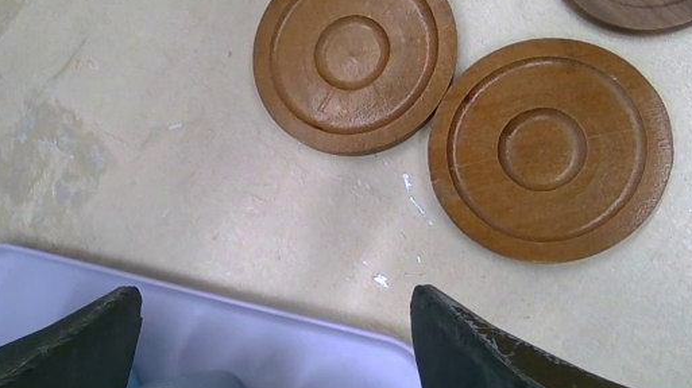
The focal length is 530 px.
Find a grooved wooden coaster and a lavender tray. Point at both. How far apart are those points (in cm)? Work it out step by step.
Grooved wooden coaster: pixel (549, 142), depth ≈ 25.5 cm
Lavender tray: pixel (298, 364), depth ≈ 28.5 cm
Offset across the image ≈ 17.0 cm
Depth offset = 28.5 − 25.5 = 3.0 cm
Total distance = √(offset across the image² + depth offset²) = √(17.0² + 3.0²) = 17.3 cm
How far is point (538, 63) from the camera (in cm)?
25.5
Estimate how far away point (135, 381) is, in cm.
30.8
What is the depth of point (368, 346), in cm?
27.6
